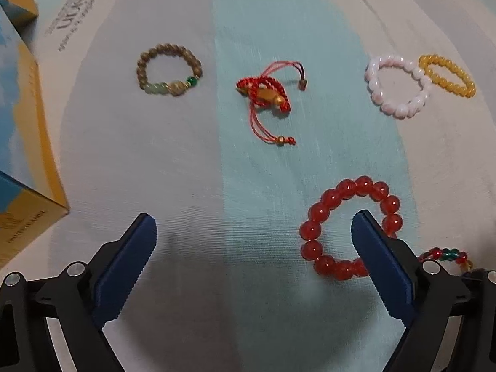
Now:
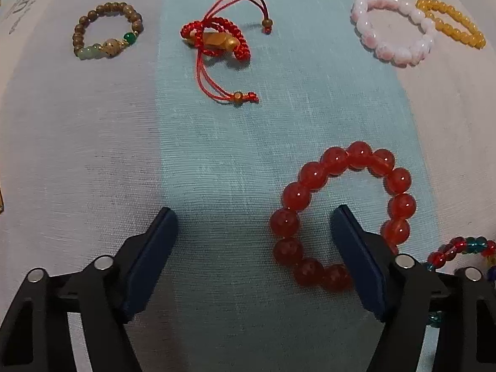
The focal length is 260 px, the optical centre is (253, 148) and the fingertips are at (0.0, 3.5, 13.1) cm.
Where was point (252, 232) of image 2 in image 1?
[288, 236]
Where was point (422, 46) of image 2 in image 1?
[418, 102]
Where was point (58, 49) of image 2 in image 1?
[122, 79]
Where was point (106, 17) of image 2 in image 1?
[165, 57]
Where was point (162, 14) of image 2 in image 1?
[217, 62]
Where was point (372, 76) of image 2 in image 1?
[377, 126]
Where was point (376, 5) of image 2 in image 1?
[385, 64]
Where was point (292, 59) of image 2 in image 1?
[319, 112]
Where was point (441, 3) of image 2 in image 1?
[440, 58]
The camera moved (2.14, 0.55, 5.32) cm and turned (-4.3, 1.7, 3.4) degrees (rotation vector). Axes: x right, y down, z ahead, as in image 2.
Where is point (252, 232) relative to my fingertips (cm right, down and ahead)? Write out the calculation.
In image 1: (288, 236)
Lens distortion: too large to triangulate
Depth by eye: about 11.3 cm
Right of the camera: about 0.0 cm
Down from the camera: about 3.8 cm
From the fingertips = (right, down, depth) - fingertips = (0.0, 3.8, 11.3) - (0.0, 3.5, 13.1) = (0.0, 0.3, -1.8) cm
Is that point where the fingertips would close? yes
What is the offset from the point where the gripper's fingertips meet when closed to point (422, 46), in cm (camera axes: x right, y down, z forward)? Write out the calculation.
In image 1: (418, 102)
Lens distortion: too large to triangulate
Depth by eye: about 14.1 cm
Right of the camera: about 11.6 cm
Down from the camera: about -7.0 cm
From the fingertips = (right, down, depth) - fingertips = (11.6, -7.0, 14.1) - (0.0, 3.5, 13.1) = (11.6, -10.5, 1.0) cm
Is that point where the fingertips would close? no
